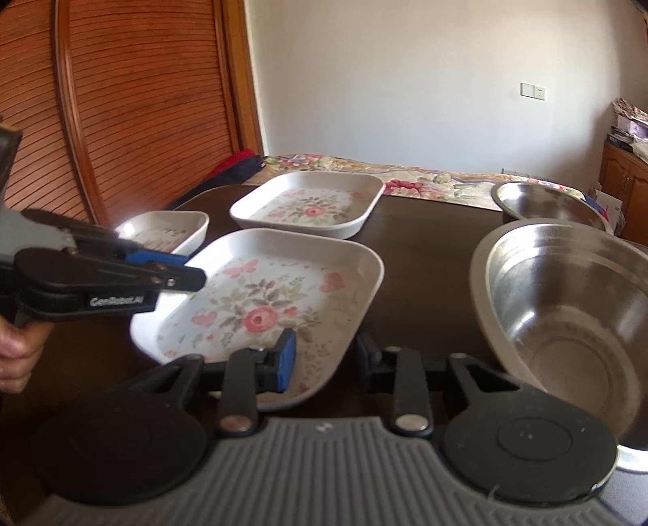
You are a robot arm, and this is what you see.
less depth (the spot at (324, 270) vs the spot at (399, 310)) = the spot at (399, 310)
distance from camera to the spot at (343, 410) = 139 mm
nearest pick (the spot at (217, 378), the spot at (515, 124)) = the spot at (217, 378)
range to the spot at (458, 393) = 70 mm
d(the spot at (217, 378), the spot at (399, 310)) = 140 mm
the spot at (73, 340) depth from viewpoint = 183 mm
